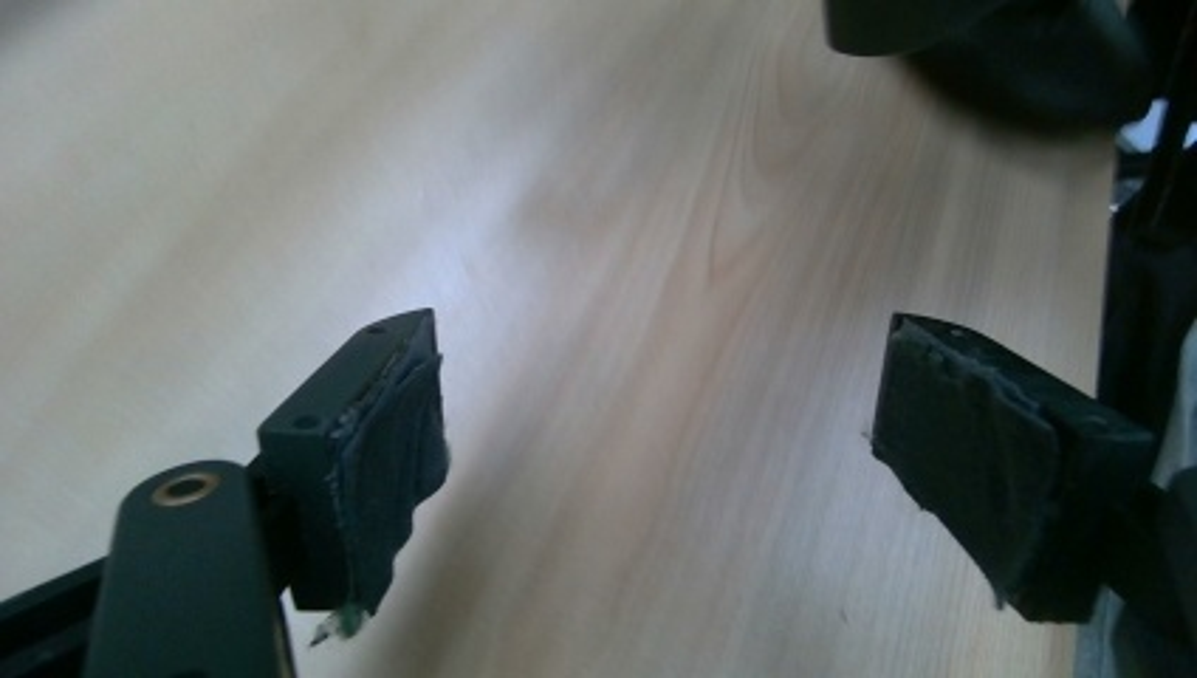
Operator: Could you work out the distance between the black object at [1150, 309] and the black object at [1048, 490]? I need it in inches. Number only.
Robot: 7.4
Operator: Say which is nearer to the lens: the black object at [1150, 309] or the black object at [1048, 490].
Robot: black object at [1048, 490]
